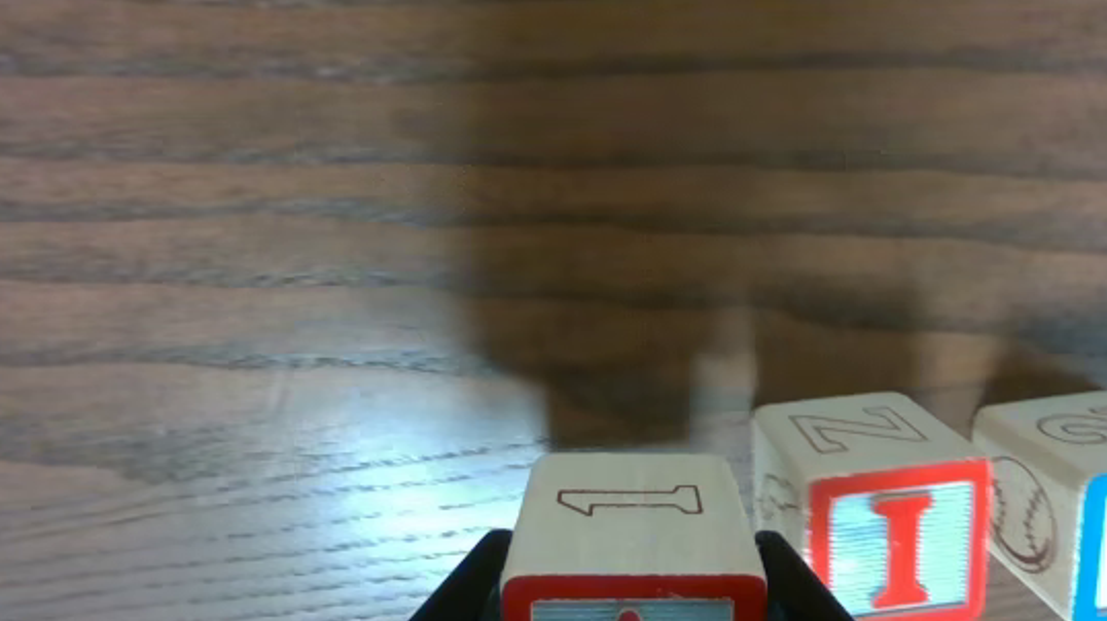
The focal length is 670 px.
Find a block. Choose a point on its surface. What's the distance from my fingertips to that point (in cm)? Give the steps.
Where the fingertips would meet: at (622, 567), depth: about 9.5 cm
Block: at (634, 574), depth: about 7.3 cm
Forward = object depth - fingertip depth = 7.3 - 9.5 = -2.2 cm
Right of the fingertips: about 0.2 cm
Down from the fingertips: about -0.7 cm
Total distance = sqrt(forward^2 + right^2 + down^2) = sqrt((-2.2)^2 + 0.2^2 + (-0.7)^2) = 2.3 cm
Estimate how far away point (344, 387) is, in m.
0.119
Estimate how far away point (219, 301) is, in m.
0.113
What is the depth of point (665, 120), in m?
0.113
